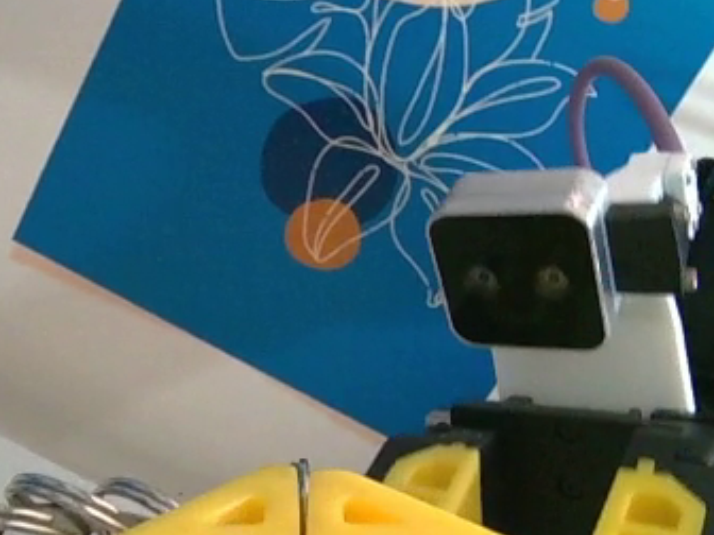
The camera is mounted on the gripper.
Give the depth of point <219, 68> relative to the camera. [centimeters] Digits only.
64.2
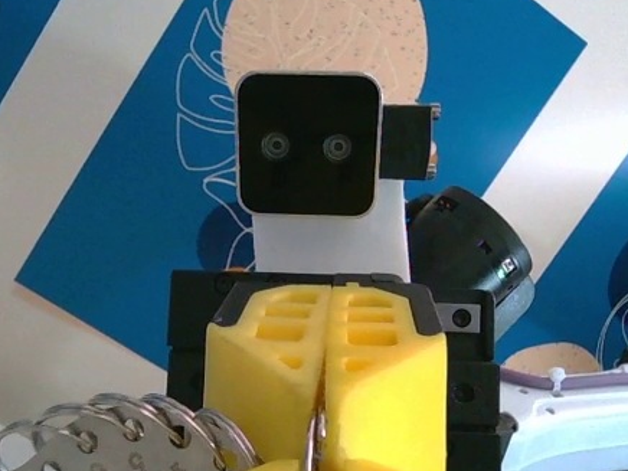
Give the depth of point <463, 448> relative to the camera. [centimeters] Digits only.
16.7
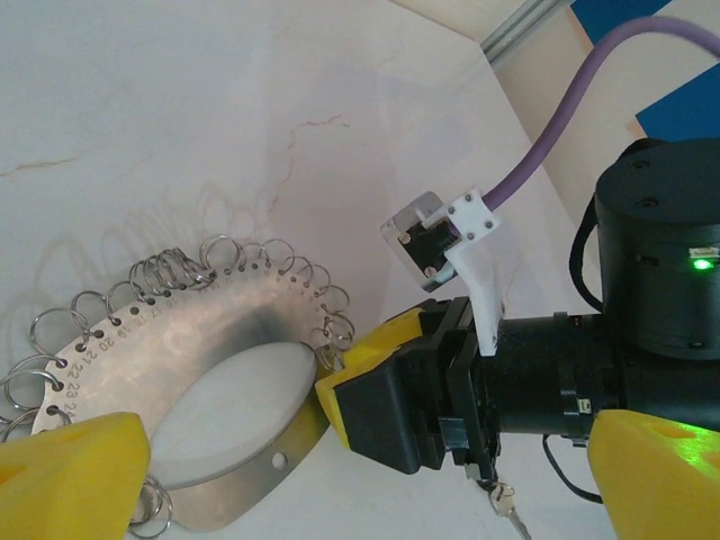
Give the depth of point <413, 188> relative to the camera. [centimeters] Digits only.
43.1
